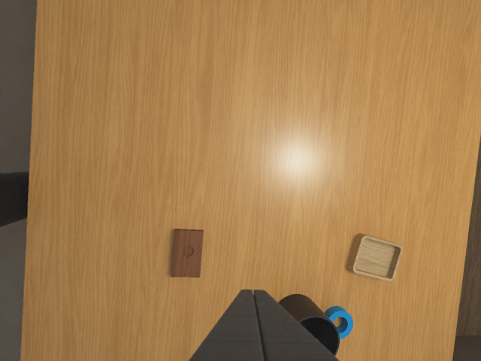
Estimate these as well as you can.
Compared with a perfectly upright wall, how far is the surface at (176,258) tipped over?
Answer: 90°
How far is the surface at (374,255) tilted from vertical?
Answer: 90°
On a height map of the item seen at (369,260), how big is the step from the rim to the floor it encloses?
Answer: 1.4 centimeters
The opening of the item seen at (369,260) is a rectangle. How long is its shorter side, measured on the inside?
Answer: 6.4 centimeters
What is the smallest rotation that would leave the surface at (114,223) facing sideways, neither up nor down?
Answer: 90°
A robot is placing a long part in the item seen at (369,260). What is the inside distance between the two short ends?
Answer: 8.2 centimeters
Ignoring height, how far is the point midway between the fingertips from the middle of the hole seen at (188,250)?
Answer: 9.2 centimeters
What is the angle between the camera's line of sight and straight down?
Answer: 10°
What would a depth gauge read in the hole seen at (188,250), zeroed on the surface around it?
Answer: 0.4 centimeters
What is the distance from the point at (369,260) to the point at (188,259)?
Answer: 34.4 centimeters
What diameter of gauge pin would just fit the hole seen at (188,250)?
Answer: 1.9 centimeters
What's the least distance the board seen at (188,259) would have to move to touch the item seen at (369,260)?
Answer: 28.0 centimeters
